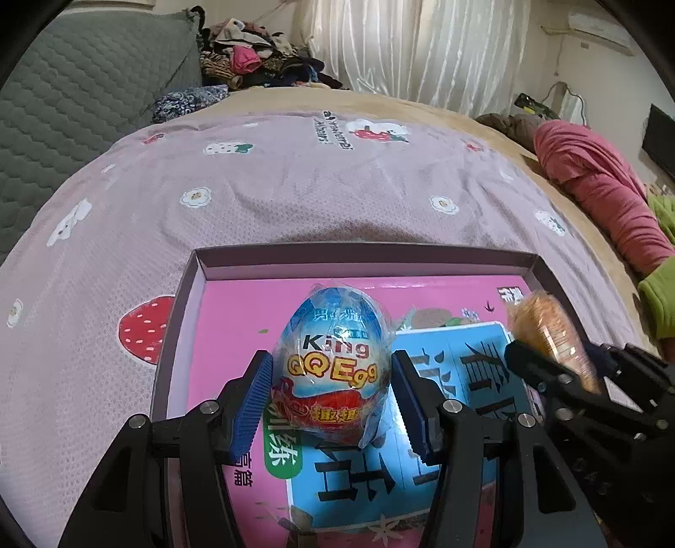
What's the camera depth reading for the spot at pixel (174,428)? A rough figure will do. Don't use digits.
six centimetres
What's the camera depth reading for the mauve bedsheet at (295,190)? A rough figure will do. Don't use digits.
twenty-five centimetres
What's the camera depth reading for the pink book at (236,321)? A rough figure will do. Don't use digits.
sixteen centimetres
